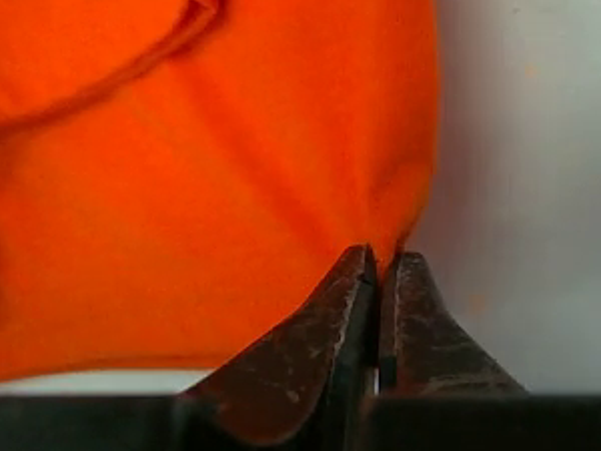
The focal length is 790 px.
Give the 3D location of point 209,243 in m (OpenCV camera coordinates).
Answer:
(-0.022, 0.004, 0.207)

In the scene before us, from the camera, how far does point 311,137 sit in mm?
183

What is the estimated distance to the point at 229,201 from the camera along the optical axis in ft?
0.654

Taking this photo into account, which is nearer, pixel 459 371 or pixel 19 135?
pixel 459 371

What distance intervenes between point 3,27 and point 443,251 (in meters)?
0.128

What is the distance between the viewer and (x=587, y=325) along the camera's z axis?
17.3 centimetres

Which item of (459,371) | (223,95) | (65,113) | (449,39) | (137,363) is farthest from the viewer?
(137,363)

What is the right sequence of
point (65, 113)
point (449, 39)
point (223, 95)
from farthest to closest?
point (65, 113) → point (223, 95) → point (449, 39)

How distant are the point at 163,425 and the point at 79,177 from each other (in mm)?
193

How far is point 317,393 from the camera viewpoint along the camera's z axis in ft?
0.270

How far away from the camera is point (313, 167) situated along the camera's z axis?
0.185 meters

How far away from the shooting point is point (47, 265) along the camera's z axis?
0.237 metres

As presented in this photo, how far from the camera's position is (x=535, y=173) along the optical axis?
16.8 centimetres

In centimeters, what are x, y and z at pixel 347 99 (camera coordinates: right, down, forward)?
(1.1, -2.8, 17.7)

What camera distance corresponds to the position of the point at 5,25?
0.700 ft

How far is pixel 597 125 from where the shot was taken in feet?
0.519

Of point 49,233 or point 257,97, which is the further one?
point 49,233

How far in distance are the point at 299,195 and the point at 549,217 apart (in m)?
0.059

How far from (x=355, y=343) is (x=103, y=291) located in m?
0.143

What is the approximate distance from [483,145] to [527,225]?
2.1 centimetres

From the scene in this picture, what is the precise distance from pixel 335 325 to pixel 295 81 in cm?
9.0

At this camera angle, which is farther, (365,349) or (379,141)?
(379,141)

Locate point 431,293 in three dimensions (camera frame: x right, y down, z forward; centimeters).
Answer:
(2.0, 1.0, 11.7)
